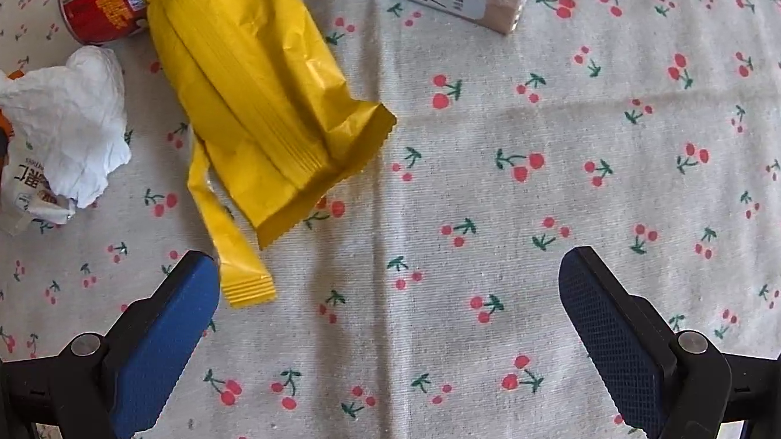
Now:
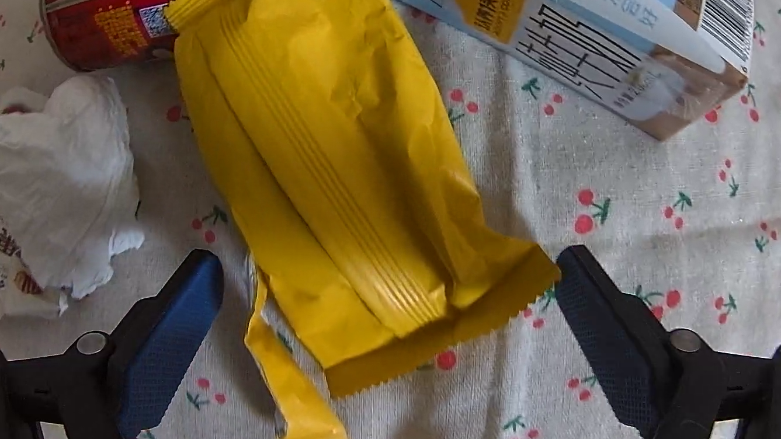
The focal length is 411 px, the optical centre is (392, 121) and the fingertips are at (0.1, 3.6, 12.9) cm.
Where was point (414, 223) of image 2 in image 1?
[295, 98]
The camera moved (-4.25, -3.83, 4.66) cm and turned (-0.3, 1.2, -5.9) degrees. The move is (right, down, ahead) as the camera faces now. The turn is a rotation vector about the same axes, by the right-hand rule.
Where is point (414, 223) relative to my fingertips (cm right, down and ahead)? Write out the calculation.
Match in image 1: (295, 98)
Lens distortion: small
Corrected for the turn = (295, 98) rotated by (0.3, -1.2, 5.9) degrees = (289, 85)
Parallax in y = 85 - 223 = -138 px
Pixels from centre = 85 - 121 = -36 px
Depth = (focal length * move down - pixels from centre * move ahead) / parallax = (411 * (-3.83) - (-36) * 4.66) / (-138) = (-1574.13 - (-167.76)) / (-138) = -1406.37 / (-138) = 10.2 cm
Right of the camera = (x - centre x) * depth / focal length = (414 - 392) * 10.2 / 411 = 0.5 cm
Down from the camera = (y - centre y) * depth / focal length = (223 - 121) * 10.2 / 411 = 2.5 cm
From the fingertips = (right, down, depth) - fingertips = (0.5, 2.5, 10.2) - (0.1, 3.6, 12.9) = (0.4, -1.1, -2.7) cm
If I closed now, would that point be between the fingertips? maybe
